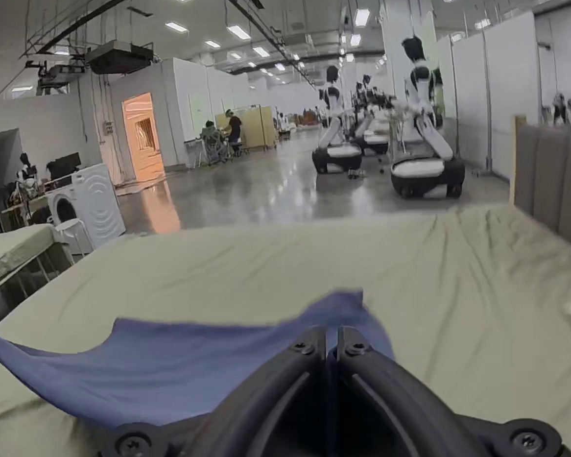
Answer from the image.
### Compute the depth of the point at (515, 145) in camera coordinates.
The camera is 80.5cm from the point at (515, 145).

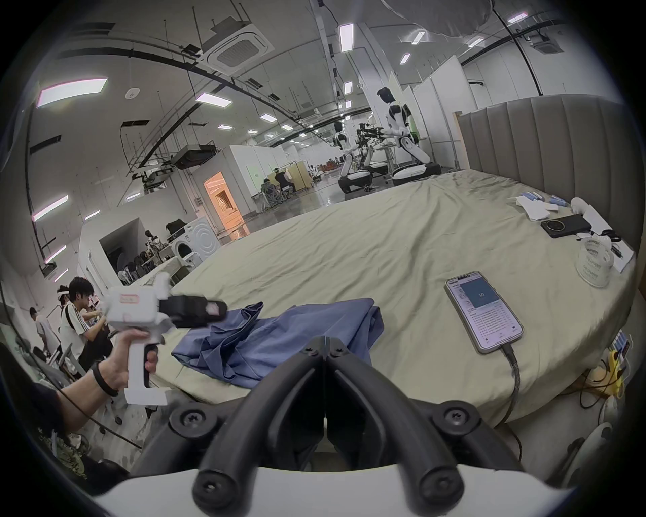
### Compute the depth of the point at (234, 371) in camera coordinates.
The camera is 26.1cm from the point at (234, 371).

